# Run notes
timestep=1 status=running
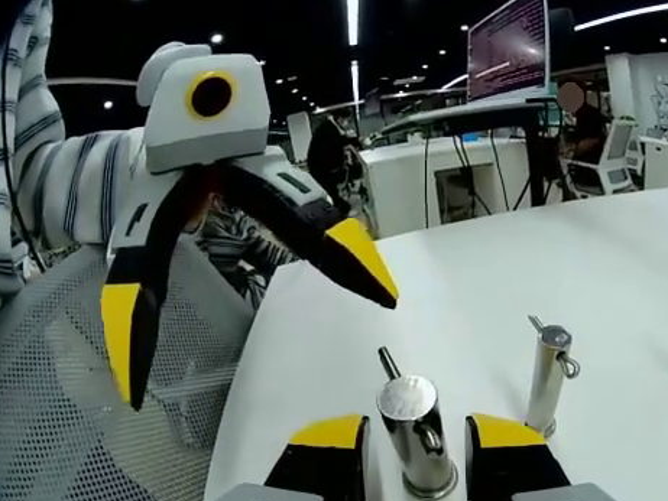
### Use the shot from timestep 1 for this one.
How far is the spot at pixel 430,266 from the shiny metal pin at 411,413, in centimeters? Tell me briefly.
Straight line: 25.0 centimetres.

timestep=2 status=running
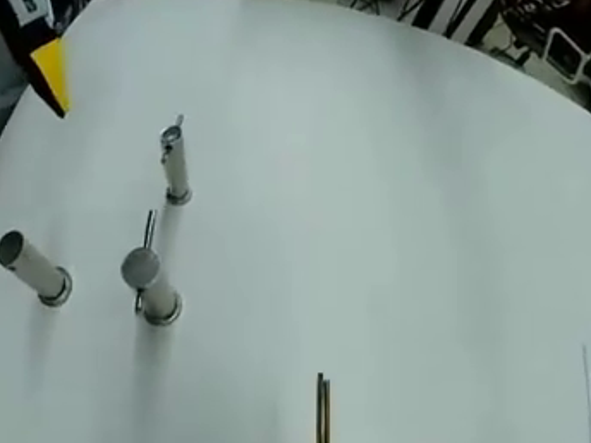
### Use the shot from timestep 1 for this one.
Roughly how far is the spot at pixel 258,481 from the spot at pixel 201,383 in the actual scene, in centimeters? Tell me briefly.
Around 12.8 centimetres, point to point.

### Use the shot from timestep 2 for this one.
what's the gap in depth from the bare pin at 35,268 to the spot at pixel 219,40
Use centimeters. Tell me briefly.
18.6 centimetres more distance.

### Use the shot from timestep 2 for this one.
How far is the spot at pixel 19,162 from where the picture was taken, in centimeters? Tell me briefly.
Approximately 24.0 centimetres.

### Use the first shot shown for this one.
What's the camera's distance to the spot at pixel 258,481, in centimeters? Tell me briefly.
I'd estimate 12.9 centimetres.

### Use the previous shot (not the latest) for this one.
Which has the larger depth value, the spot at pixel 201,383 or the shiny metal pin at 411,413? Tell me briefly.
The spot at pixel 201,383 is the more distant one.

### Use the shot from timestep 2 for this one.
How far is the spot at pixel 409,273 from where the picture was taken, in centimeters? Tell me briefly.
Maybe 25.7 centimetres.

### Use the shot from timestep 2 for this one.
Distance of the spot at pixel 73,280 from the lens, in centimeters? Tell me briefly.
Roughly 20.5 centimetres.

